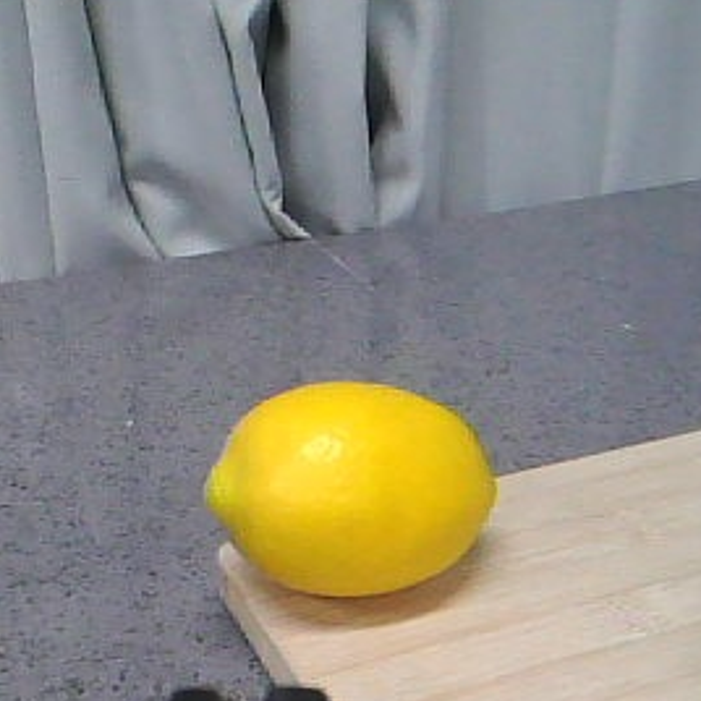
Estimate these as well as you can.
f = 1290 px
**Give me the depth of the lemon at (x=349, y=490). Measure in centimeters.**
Its depth is about 35.4 centimeters.

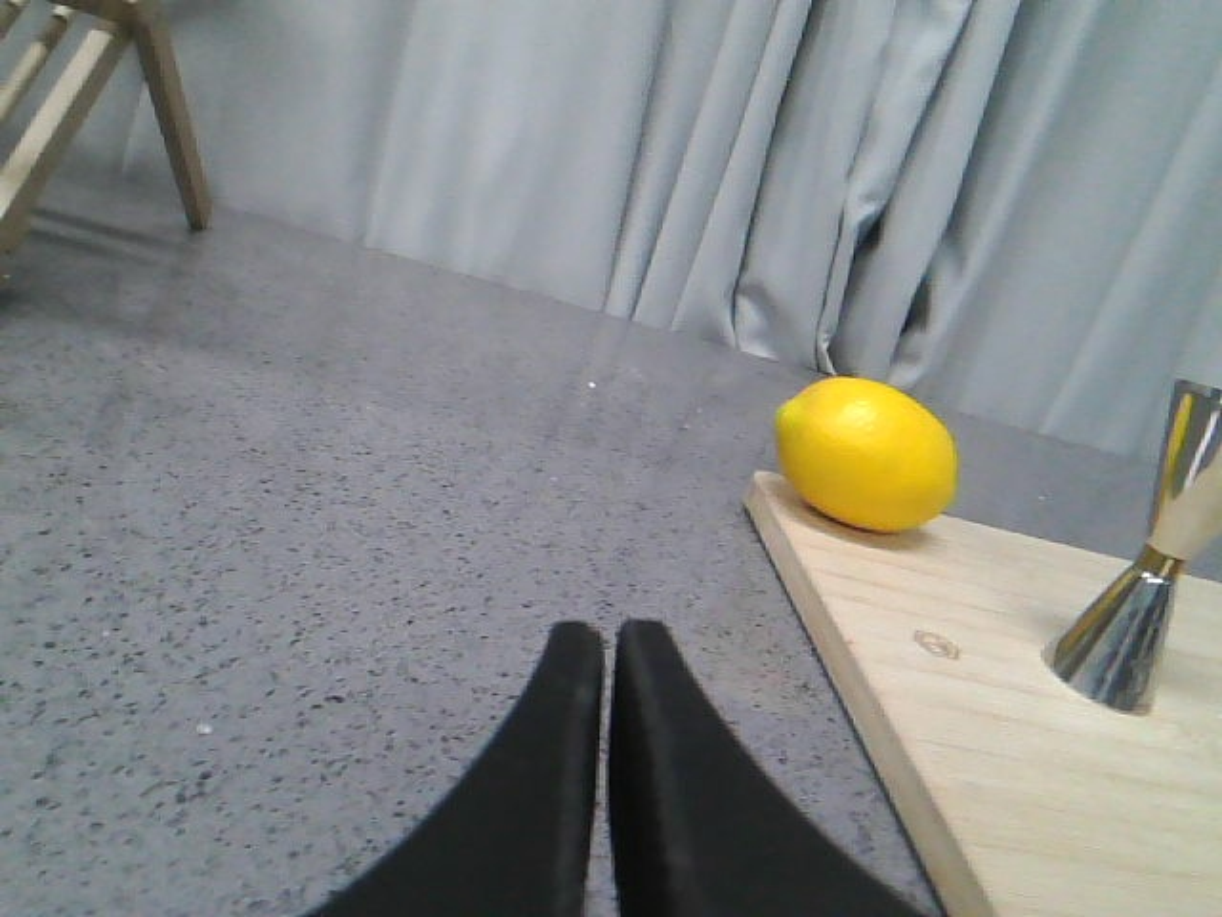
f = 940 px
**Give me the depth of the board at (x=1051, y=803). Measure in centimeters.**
Its depth is about 27.5 centimeters.

